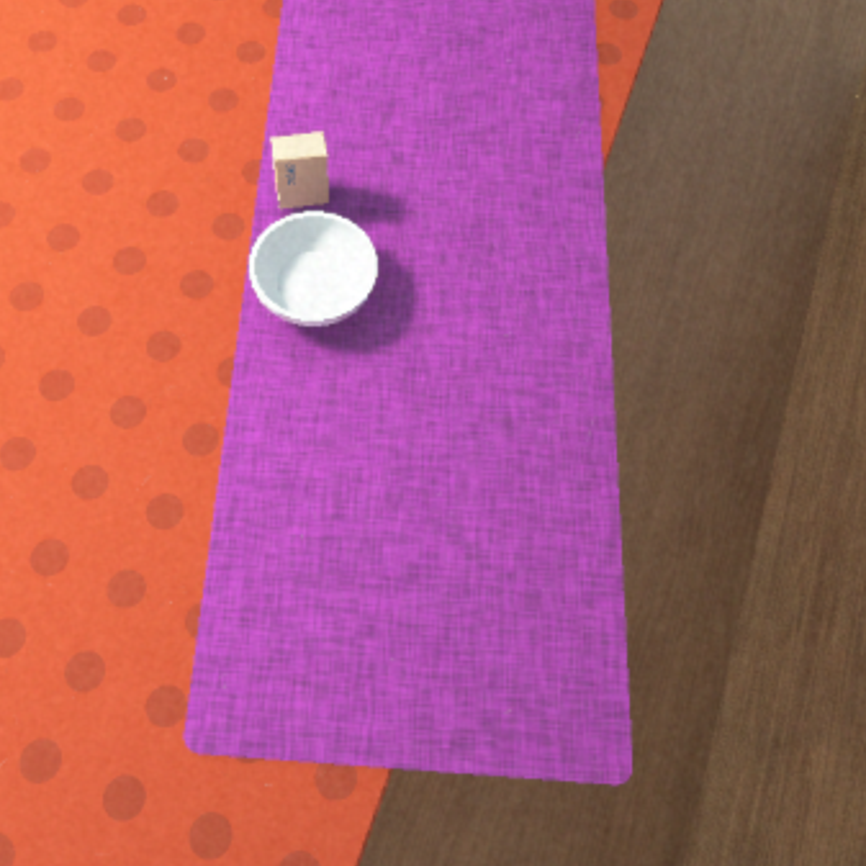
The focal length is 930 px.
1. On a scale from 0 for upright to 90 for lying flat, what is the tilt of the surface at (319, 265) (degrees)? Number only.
89
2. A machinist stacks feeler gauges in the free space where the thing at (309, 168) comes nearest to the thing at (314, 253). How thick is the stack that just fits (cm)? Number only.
2
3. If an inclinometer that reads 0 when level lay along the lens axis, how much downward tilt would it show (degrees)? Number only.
66
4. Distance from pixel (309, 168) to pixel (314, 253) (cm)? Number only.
5
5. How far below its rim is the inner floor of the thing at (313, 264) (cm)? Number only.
2
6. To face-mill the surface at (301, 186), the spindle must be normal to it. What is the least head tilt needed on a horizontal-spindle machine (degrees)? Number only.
0
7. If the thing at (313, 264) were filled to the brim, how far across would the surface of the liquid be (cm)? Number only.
7
